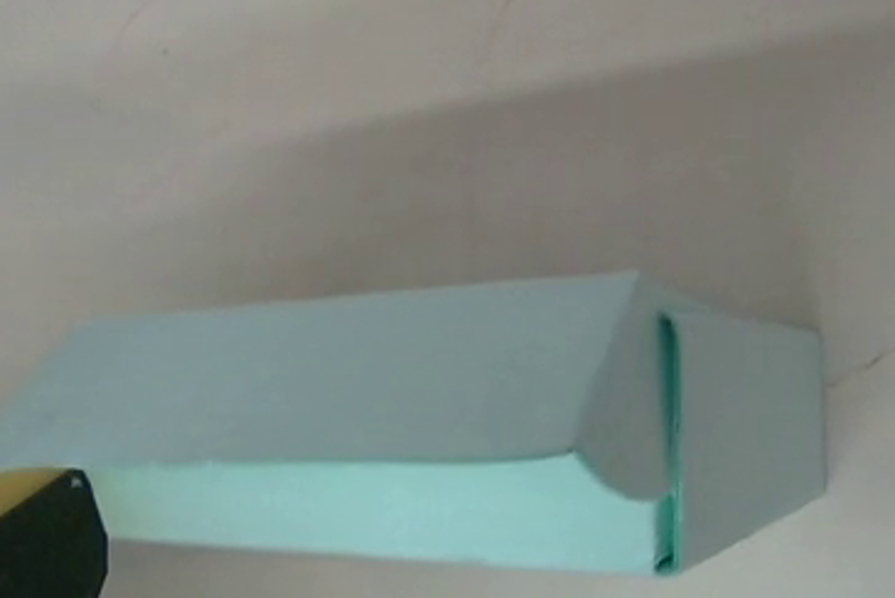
How far ahead along the tool axis is the paper box at pixel <394, 399> from the TCP? No need to be exact.
55 mm.
How much do the fingers need to go left or right to get in line with the paper box at pixel <394, 399>? No need to be exact.
Maybe 29 mm left.
